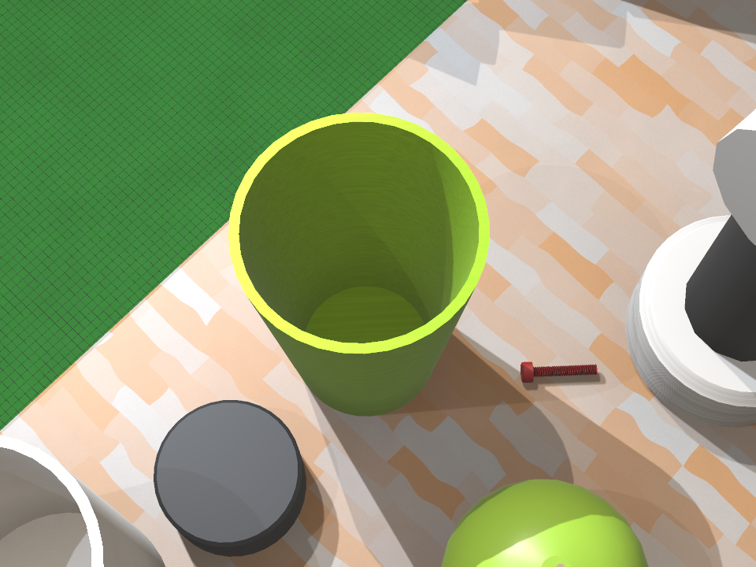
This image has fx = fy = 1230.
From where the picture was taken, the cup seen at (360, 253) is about 43.7 cm away.
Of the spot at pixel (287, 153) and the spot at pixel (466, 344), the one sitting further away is the spot at pixel (466, 344).
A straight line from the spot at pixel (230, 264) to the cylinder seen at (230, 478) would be 9.1 cm long.
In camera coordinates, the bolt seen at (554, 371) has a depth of 44.8 cm.
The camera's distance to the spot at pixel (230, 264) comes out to 46.9 cm.
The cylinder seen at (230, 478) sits 41.4 cm from the camera.
